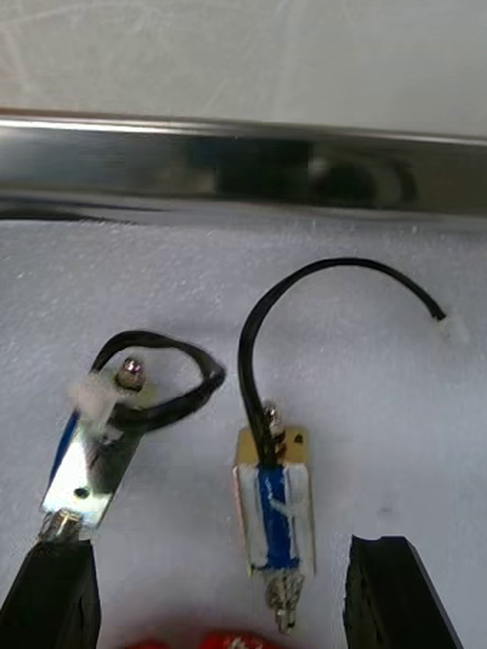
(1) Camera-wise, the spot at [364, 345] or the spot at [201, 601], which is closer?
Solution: Should be the spot at [364, 345].
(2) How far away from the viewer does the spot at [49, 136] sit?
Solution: Looks like 0.083 m.
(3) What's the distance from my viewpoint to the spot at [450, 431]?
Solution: Depth: 0.133 m.
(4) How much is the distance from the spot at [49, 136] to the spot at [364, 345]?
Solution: My estimate is 0.078 m.
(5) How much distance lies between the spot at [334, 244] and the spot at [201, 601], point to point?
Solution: Roughly 0.097 m in a straight line.
